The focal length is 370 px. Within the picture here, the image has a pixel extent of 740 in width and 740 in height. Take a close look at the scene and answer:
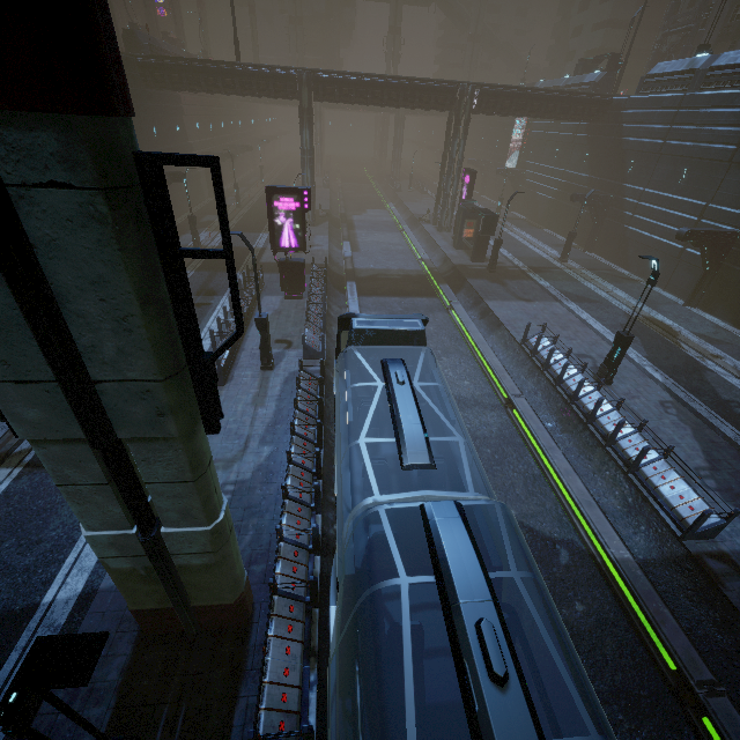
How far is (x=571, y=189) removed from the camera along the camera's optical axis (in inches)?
1484

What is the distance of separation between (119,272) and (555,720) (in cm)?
688

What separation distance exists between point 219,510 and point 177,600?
2.32 metres

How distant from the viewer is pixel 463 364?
1928 cm

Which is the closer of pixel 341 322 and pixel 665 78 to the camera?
pixel 341 322

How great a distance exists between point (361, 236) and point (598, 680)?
37.4 meters

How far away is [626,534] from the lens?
11.4 meters

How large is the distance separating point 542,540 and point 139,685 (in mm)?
10606

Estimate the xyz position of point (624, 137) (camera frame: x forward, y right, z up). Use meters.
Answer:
(31.14, 21.46, 19.61)

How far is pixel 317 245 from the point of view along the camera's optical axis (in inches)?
1237

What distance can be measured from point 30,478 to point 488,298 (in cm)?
2332

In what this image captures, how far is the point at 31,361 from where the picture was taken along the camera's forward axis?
3986 millimetres

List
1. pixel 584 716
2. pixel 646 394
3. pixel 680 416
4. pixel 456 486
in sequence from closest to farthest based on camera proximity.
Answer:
pixel 584 716, pixel 456 486, pixel 680 416, pixel 646 394

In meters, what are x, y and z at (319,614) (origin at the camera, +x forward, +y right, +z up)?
(8.38, -1.14, -5.54)

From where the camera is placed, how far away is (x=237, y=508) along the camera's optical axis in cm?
1036

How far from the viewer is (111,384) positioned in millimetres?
4234

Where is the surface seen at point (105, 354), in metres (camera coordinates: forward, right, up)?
(4.02, -2.87, 0.17)

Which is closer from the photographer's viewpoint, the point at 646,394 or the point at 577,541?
the point at 577,541

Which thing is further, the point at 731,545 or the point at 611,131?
the point at 611,131

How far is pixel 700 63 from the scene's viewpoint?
25.3 m

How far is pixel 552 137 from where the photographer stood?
41062 mm

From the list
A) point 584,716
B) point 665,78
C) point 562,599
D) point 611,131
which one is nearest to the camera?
point 584,716

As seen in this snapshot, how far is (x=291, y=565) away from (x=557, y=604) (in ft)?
23.3
